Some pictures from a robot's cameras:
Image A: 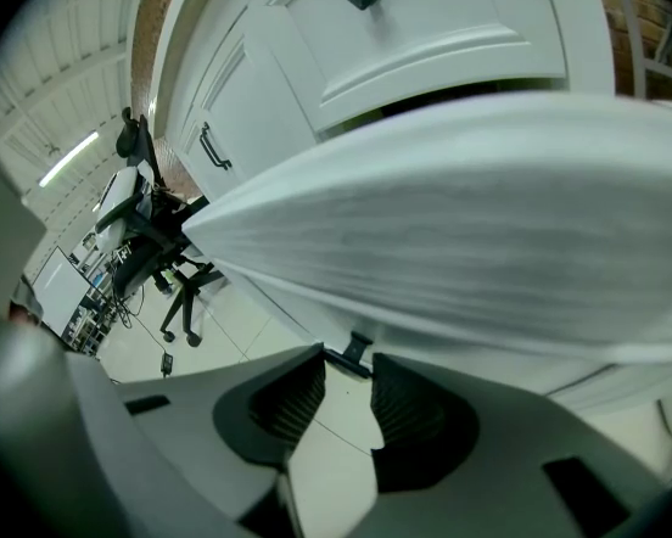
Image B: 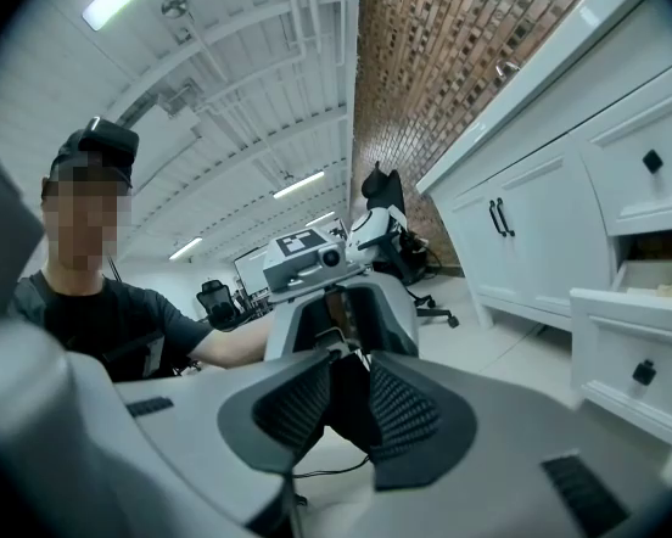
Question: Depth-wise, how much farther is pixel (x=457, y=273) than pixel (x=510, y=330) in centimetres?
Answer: 88.6 cm

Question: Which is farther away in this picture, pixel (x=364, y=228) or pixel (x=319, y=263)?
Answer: Pixel (x=364, y=228)

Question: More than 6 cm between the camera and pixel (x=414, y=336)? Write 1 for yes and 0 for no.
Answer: 1

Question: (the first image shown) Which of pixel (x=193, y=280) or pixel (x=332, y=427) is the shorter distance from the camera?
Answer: Pixel (x=332, y=427)

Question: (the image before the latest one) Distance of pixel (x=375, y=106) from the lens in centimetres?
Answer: 14.9 cm

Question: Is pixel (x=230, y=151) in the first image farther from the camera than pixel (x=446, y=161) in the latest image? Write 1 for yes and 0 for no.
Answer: 0

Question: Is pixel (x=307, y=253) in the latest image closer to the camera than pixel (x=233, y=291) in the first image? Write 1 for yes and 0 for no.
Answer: 1

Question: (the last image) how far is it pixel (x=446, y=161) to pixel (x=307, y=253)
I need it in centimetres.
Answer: 59.6 cm

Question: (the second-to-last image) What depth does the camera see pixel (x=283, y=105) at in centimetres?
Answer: 19.8 cm

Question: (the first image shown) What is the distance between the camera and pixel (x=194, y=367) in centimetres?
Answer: 62.6 cm

